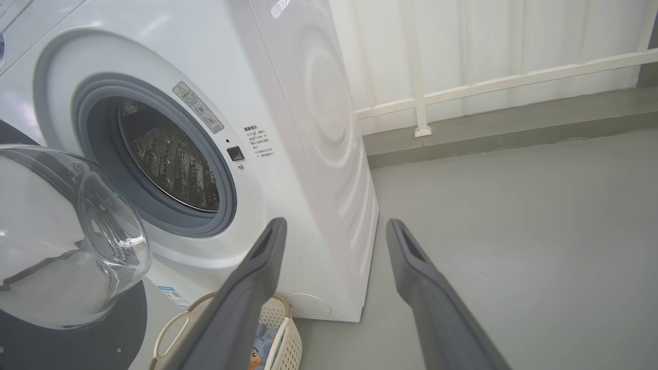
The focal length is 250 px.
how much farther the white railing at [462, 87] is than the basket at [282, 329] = 585 millimeters
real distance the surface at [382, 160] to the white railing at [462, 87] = 449 millimeters
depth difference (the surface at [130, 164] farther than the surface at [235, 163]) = 162 millimeters
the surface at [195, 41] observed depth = 292 millimeters
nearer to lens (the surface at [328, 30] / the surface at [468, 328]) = the surface at [468, 328]
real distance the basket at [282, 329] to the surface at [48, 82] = 599 millimeters
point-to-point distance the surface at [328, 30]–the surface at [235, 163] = 384 millimeters
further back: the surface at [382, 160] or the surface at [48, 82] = the surface at [382, 160]
